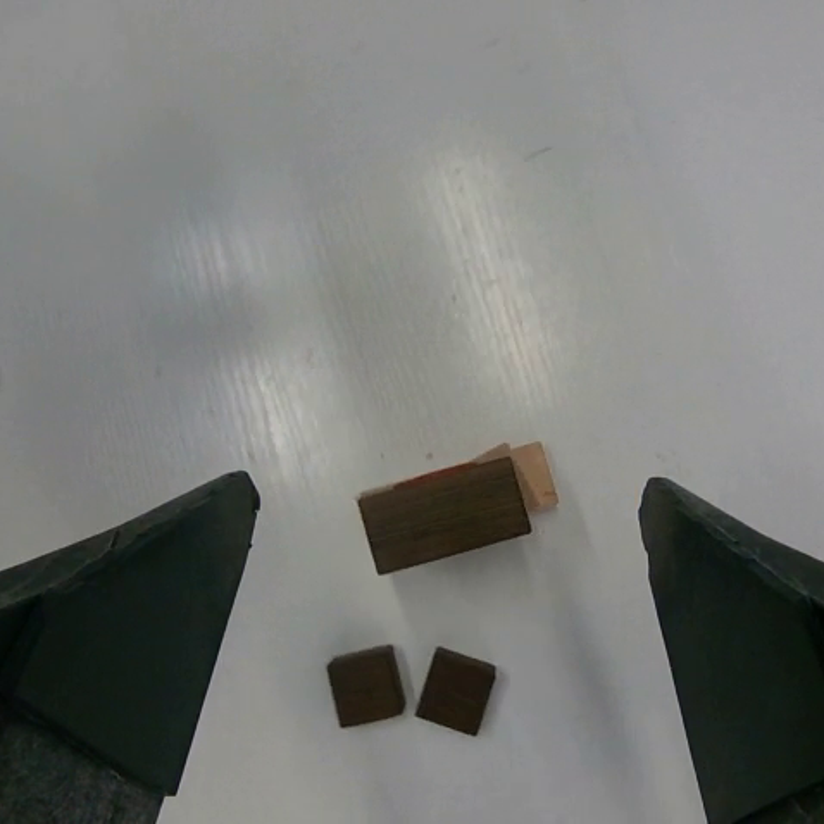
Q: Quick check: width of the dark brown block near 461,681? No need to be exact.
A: roughly 3 centimetres
